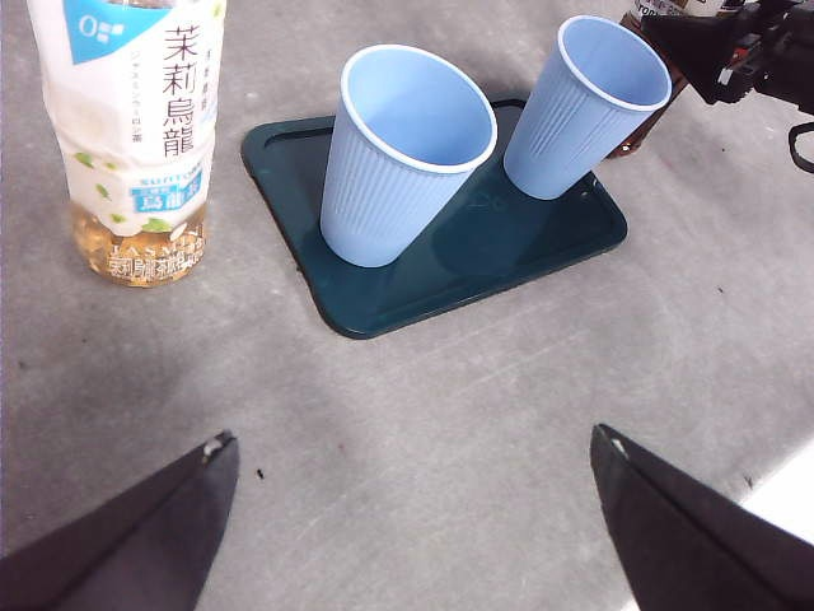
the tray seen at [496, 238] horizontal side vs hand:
right
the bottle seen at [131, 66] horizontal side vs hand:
left
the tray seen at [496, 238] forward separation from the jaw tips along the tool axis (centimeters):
29.7
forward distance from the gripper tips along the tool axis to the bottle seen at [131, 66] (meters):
0.100
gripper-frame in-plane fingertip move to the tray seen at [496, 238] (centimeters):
right 5.6, down 2.7
